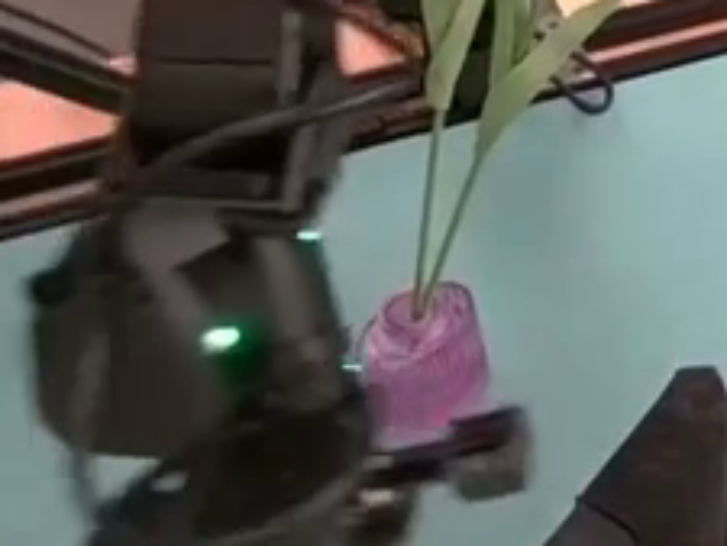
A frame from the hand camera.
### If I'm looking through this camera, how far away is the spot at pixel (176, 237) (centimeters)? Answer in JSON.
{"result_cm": 40}

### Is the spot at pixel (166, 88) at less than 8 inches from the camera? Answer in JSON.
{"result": false}

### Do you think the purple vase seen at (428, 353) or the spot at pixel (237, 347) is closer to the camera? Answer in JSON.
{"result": "spot at pixel (237, 347)"}

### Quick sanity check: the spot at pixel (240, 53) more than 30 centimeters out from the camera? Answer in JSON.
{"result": true}

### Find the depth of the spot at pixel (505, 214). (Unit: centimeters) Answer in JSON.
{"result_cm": 68}

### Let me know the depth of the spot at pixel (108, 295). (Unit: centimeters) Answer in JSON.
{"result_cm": 37}

